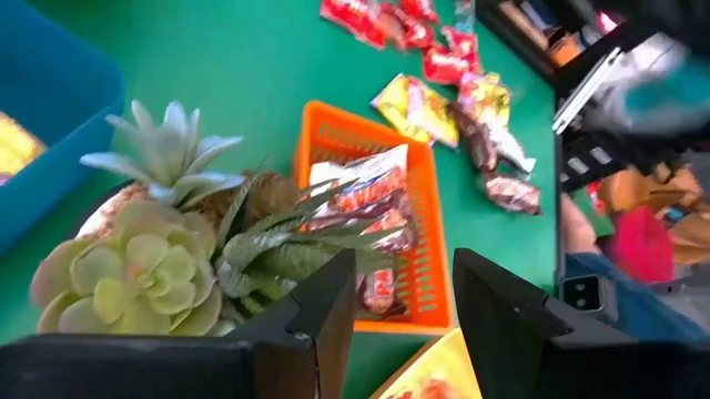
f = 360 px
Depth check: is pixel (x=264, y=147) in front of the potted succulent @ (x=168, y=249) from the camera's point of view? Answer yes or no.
No.

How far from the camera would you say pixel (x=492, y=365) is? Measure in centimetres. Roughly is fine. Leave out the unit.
8

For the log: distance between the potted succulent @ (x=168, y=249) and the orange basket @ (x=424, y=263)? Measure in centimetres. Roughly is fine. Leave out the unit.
18

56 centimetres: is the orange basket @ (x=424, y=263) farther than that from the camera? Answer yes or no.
No.

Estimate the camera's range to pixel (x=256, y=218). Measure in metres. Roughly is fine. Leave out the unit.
0.16

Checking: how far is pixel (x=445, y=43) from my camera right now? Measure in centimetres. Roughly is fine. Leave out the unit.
50

